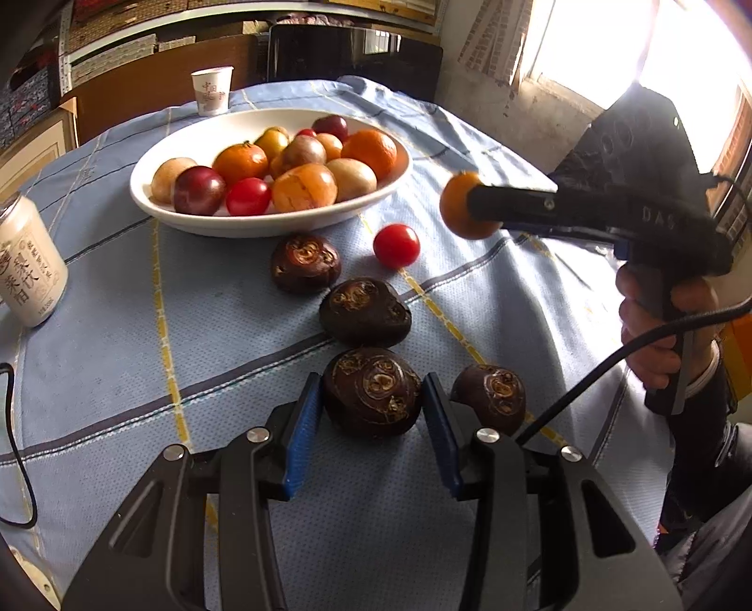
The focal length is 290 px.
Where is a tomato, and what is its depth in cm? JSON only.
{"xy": [396, 246], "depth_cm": 18.1}
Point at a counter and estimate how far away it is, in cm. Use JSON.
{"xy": [141, 357], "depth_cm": 12.2}
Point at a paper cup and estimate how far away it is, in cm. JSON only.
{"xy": [212, 90], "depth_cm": 31.2}
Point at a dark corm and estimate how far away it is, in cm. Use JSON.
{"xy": [372, 393], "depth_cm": 11.0}
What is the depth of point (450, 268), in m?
0.208
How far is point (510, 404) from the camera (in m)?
0.114
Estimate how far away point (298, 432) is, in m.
0.081
